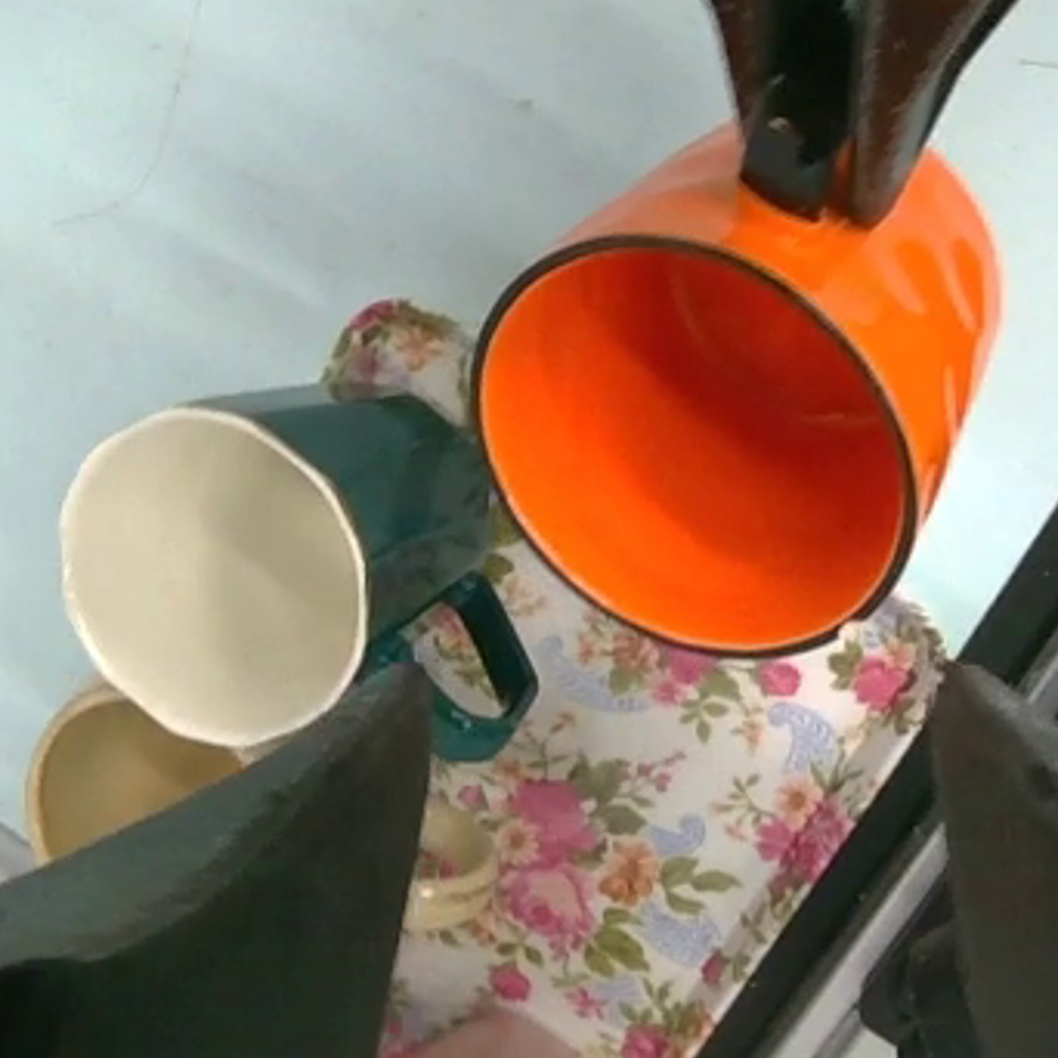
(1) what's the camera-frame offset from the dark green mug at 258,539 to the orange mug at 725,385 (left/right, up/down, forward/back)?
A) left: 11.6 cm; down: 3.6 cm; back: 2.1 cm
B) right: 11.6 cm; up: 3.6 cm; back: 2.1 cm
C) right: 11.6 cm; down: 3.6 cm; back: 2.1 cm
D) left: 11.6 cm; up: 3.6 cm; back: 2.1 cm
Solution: B
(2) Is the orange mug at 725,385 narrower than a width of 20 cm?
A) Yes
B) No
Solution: A
